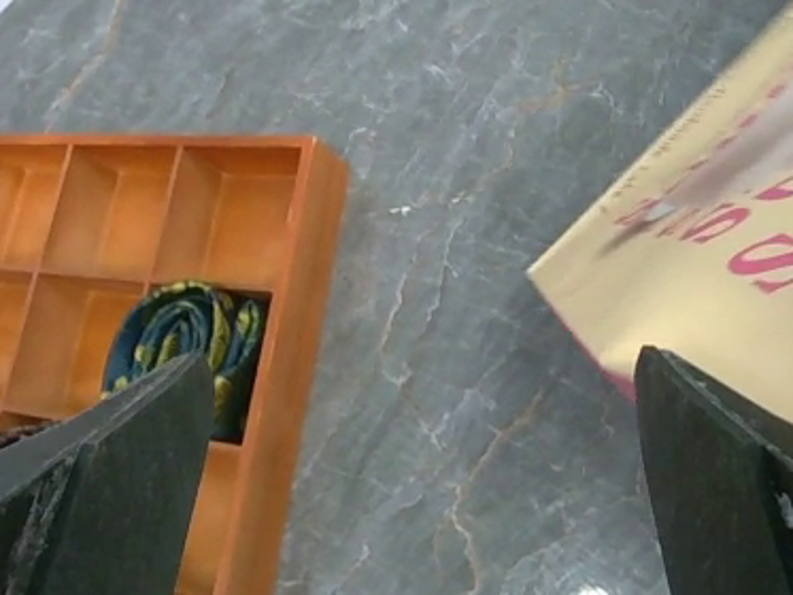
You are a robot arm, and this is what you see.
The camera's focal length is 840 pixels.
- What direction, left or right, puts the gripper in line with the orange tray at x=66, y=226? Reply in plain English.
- To reach the orange tray at x=66, y=226, the hand has to go left.
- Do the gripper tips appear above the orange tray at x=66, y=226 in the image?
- No.
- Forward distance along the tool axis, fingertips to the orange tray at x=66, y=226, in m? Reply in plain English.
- Along the tool axis, the orange tray at x=66, y=226 sits beyond the tool tip by 0.272 m.
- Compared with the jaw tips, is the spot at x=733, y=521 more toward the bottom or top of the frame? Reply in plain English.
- The spot at x=733, y=521 is nearer the bottom of the frame than the jaw tips.
